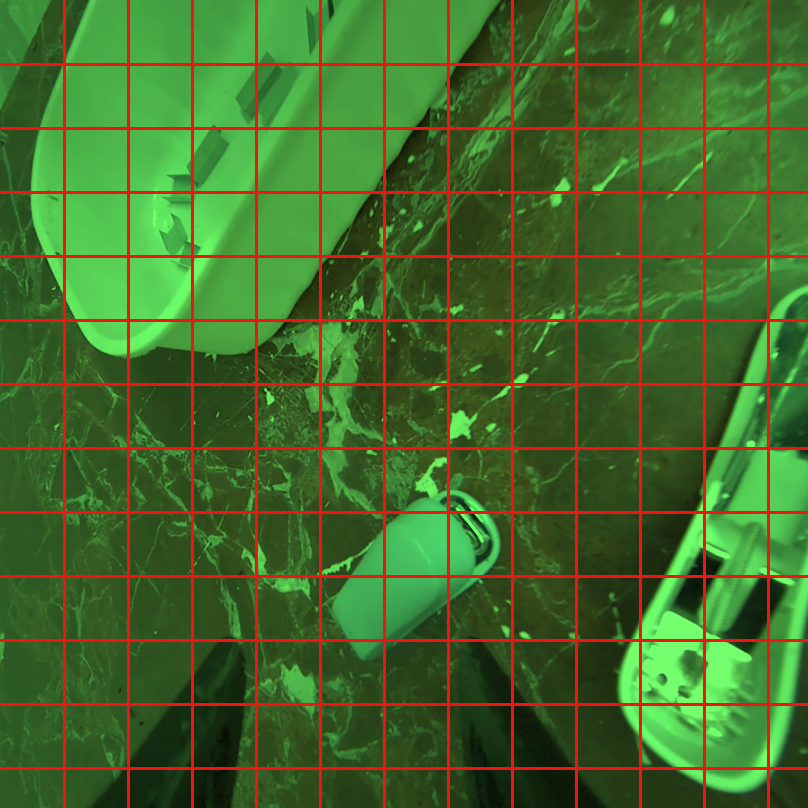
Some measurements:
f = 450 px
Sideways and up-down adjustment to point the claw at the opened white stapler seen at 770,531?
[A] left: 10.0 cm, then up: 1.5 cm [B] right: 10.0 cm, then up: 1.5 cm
[B] right: 10.0 cm, then up: 1.5 cm
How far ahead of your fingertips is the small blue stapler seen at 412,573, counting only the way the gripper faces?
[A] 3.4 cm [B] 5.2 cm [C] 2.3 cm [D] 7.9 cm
[A] 3.4 cm
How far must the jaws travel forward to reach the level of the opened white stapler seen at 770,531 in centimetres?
2.0 cm
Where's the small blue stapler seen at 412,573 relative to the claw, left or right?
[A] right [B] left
[A] right
